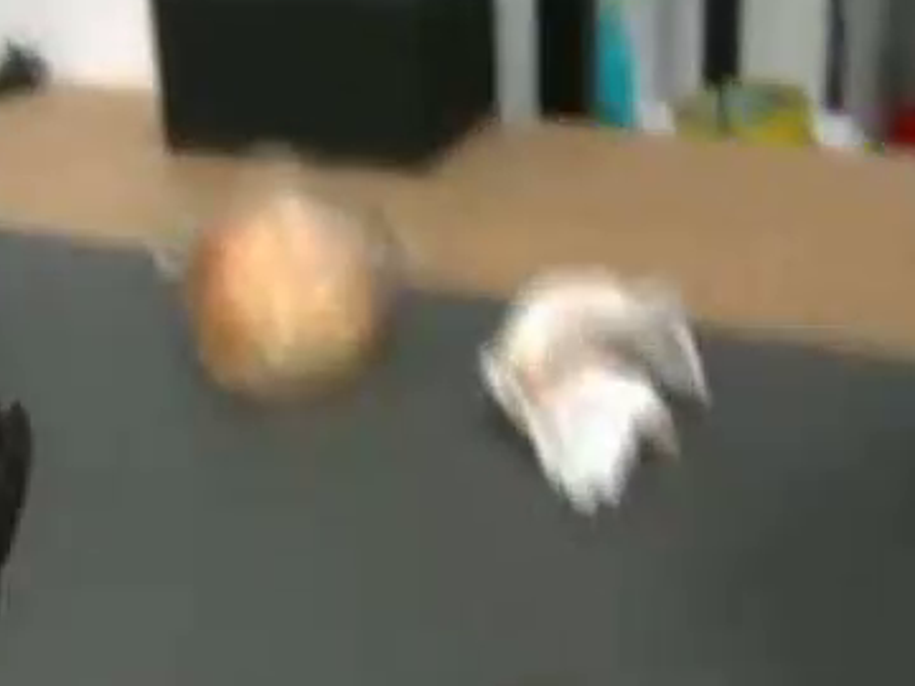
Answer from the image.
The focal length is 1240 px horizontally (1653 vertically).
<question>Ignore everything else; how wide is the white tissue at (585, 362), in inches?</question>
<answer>3.0 in</answer>
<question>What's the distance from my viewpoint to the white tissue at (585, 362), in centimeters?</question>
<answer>48.1 cm</answer>
